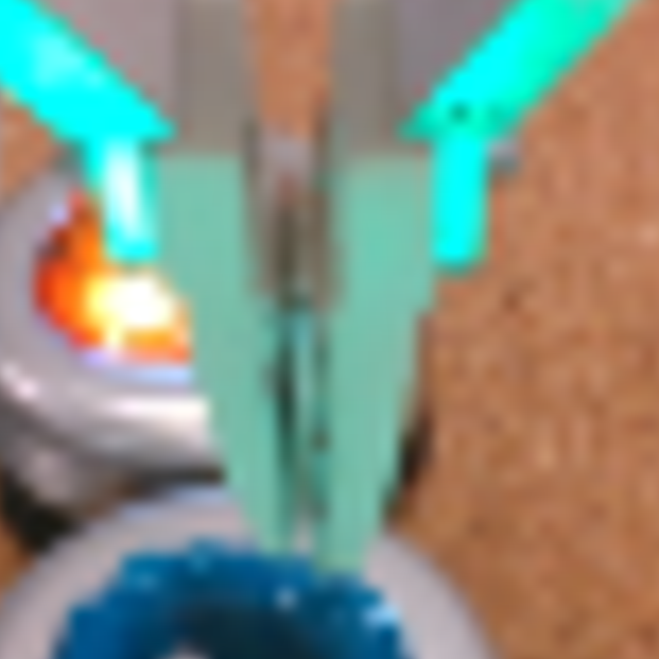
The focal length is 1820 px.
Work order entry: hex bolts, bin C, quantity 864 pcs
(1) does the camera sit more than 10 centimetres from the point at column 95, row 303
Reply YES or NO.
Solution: YES
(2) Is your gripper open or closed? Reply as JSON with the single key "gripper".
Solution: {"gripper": "closed"}
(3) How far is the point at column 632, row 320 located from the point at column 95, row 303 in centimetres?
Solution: 9.8
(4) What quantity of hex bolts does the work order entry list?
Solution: 864 pcs
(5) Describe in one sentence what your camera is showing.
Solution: A blurry close-up shows two pale green gripper fingers with bright cyan parts on either side, above a round white-rimmed object with a blue inside and near another round, silvery one with a glowing orange and yellow centre, all over a speckled brown surface.
